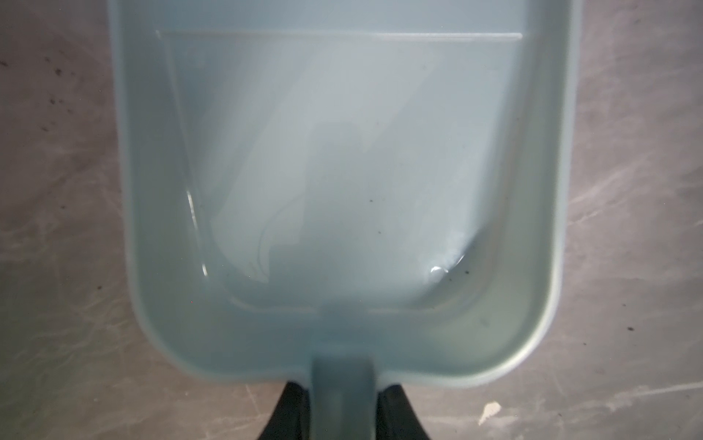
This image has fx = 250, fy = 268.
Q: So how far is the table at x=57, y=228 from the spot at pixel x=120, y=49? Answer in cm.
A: Around 6.8 cm
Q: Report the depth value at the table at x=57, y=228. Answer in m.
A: Around 0.093 m
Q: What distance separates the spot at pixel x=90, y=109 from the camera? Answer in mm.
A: Around 84 mm
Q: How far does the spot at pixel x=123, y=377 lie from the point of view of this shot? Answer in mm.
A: Around 109 mm
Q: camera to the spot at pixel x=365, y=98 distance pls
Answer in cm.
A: Around 8.2 cm
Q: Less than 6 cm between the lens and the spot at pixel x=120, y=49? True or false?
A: False
